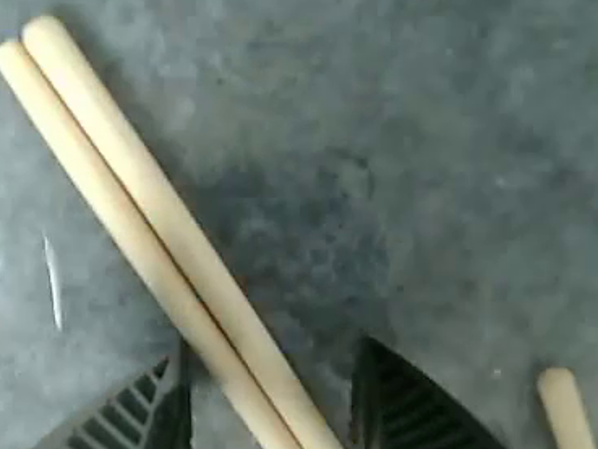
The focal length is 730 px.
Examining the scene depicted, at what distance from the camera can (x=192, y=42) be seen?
4.01 inches

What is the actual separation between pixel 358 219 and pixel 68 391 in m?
0.055

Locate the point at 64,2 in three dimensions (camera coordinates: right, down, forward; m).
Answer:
(-0.032, -0.030, 0.098)

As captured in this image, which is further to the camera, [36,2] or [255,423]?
[255,423]

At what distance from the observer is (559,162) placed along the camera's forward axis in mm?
113

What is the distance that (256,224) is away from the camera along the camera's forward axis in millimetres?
112

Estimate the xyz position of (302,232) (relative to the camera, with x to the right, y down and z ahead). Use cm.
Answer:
(0.0, 0.1, 11.3)

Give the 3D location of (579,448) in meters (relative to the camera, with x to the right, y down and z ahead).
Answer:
(0.048, 0.039, 0.129)

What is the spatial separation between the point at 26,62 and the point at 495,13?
6.5cm

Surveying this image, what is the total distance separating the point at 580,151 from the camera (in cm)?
11.3

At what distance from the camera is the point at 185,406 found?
0.377 feet

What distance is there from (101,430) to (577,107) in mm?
83

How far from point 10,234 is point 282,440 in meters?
0.055

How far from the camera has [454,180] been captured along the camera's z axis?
0.112 m

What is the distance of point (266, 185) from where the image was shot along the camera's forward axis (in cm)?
11.0

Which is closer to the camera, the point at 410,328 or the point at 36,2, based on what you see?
the point at 36,2

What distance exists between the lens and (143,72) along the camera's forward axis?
0.336 ft

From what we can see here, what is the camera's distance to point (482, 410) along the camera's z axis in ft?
0.417

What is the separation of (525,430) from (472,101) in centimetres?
5.9

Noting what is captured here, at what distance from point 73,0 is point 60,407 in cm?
6.5
